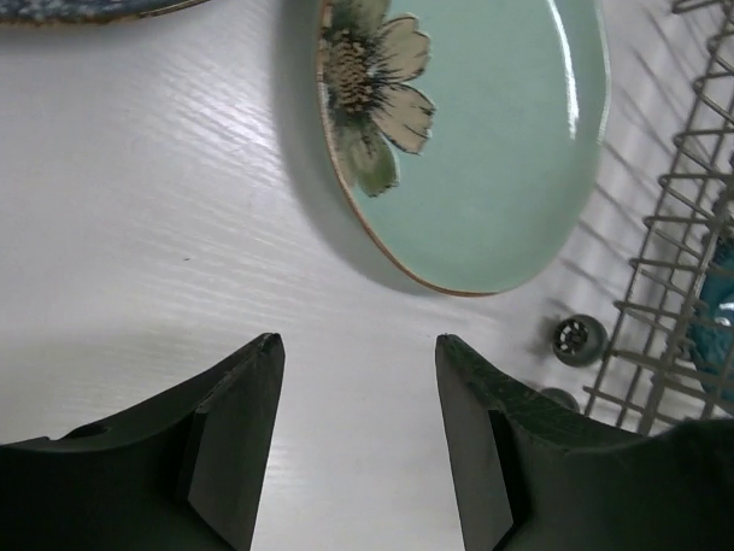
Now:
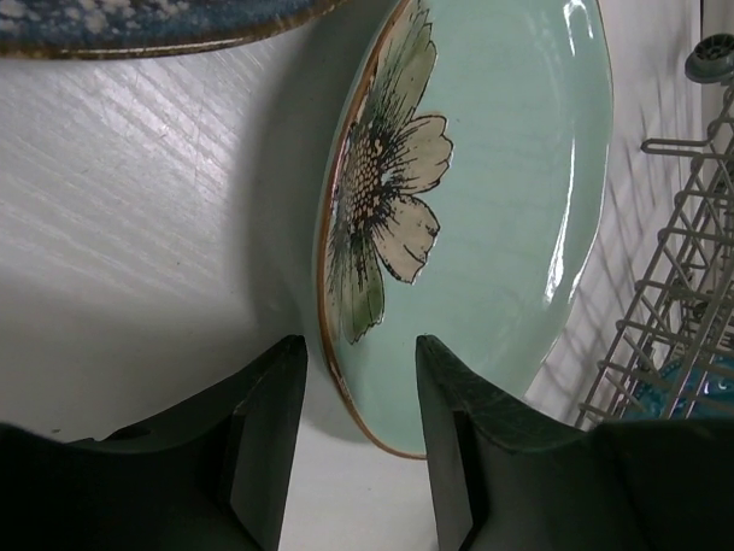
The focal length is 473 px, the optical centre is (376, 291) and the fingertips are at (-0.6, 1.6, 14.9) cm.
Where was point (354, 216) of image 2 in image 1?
[351, 101]
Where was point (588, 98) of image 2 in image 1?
out of view
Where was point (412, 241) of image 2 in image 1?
[411, 120]
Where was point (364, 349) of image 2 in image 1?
[384, 204]
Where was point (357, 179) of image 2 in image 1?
[345, 72]
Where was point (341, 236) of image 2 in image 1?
[340, 114]
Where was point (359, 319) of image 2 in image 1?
[374, 180]
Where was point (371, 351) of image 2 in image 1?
[393, 208]
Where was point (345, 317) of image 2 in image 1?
[359, 175]
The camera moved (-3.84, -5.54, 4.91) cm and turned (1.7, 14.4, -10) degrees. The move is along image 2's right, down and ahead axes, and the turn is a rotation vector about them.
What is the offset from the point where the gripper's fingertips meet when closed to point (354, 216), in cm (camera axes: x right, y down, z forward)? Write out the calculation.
Same point in image 1: (351, 101)
Lens distortion: small
Without the rotation = (351, 101) rotated by (-1.7, -14.4, 10) degrees = (263, 98)
Parallax in y = 98 - 216 = -118 px
Pixels from centre = 98 - 291 = -193 px
Depth = (focal length * move down - pixels from centre * move ahead) / parallax = (473 * (-5.54) - (-193) * 4.91) / (-118) = (-2620.42 - (-947.63)) / (-118) = -1672.79 / (-118) = 14.2 cm
Right of the camera = (x - centre x) * depth / focal length = (354 - 376) * 14.2 / 473 = -0.7 cm
Down from the camera = (y - centre y) * depth / focal length = (216 - 291) * 14.2 / 473 = -2.3 cm
Offset = (right, down, depth) - fingertips = (-0.7, -2.3, 14.2) - (-0.6, 1.6, 14.9) = (-0.1, -3.9, -0.7) cm
Between the fingers? no
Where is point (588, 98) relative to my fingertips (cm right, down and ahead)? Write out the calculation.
Same point in image 1: out of view, so can't triangulate
Estimated depth ≈ 22.3 cm
Right of the camera = (x - centre x) * depth / focal length = (588 - 376) * 22.3 / 473 = 10.0 cm
Down from the camera = (y - centre y) * depth / focal length = (98 - 291) * 22.3 / 473 = -9.1 cm
Offset = (right, down, depth) - fingertips = (10.0, -9.1, 22.3) - (-0.6, 1.6, 14.9) = (10.6, -10.7, 7.4) cm
Between the fingers? no
